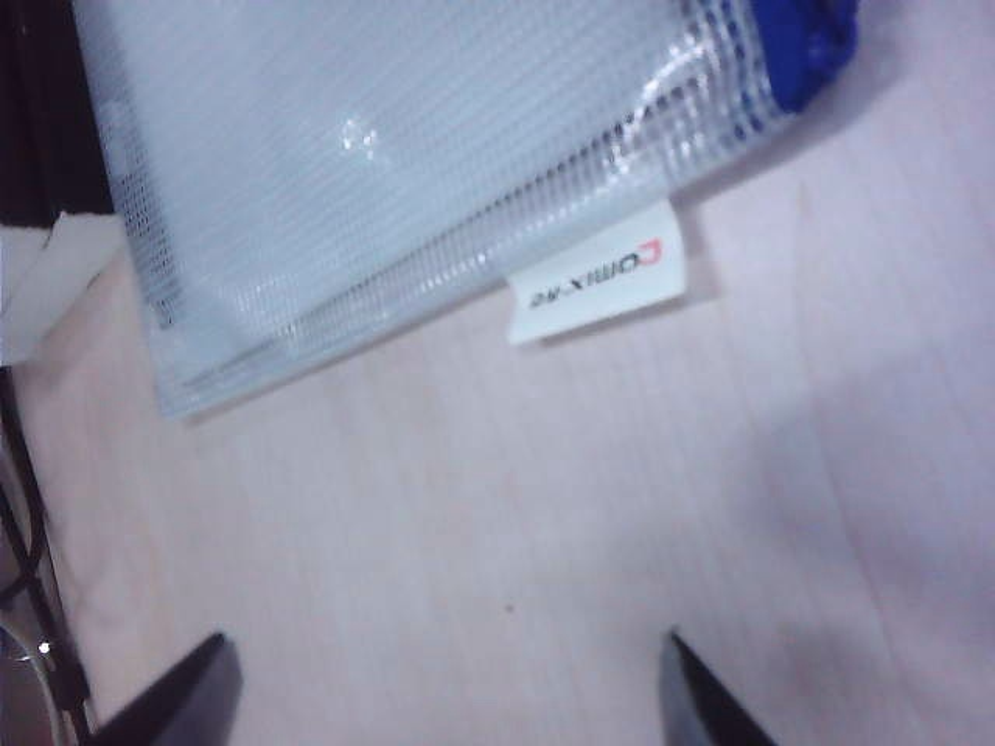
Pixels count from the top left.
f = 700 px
the white tag at (599, 289) left-right relation to gripper ... right
vertical aim offset for the white tag at (599, 289), gripper frame ... 30 millimeters up
